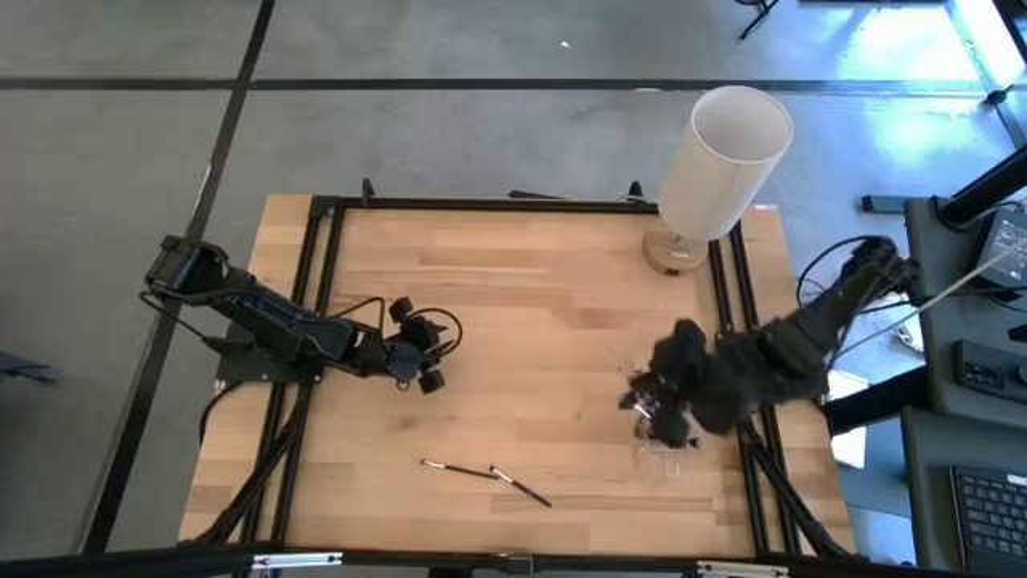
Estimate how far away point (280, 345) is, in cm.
88.9
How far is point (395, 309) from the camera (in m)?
0.958
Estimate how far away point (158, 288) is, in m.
0.685
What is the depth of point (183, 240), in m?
0.715
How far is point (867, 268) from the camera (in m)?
0.642
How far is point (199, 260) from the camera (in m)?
0.714
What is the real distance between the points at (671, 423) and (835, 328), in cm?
22.9
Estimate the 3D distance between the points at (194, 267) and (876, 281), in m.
0.900
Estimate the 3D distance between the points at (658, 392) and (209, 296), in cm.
63.5
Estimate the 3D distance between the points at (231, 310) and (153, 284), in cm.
12.4
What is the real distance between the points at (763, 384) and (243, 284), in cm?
69.0
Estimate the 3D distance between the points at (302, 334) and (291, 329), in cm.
1.9
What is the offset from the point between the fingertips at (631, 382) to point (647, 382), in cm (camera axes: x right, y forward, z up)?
1.5, -3.8, 0.7
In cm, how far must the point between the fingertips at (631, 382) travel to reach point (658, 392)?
7.6
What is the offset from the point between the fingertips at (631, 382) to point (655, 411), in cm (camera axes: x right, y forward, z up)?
0.9, -10.4, -2.0
